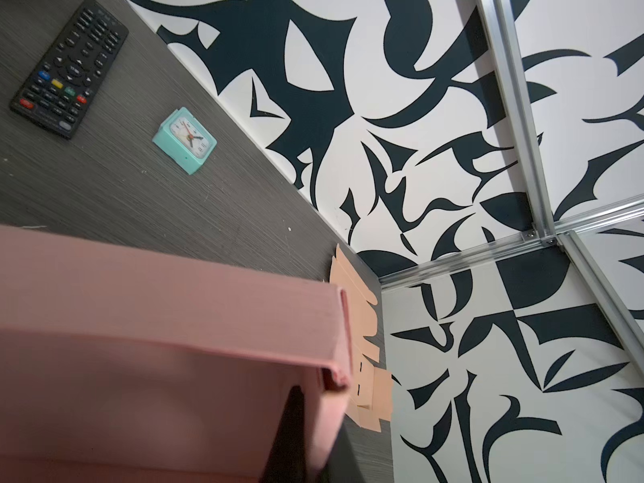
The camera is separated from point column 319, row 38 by 17.2 in.
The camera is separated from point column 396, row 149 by 22.3 in.
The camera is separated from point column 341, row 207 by 26.7 in.
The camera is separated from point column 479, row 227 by 27.6 in.
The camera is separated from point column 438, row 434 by 23.2 in.
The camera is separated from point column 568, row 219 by 25.2 in.
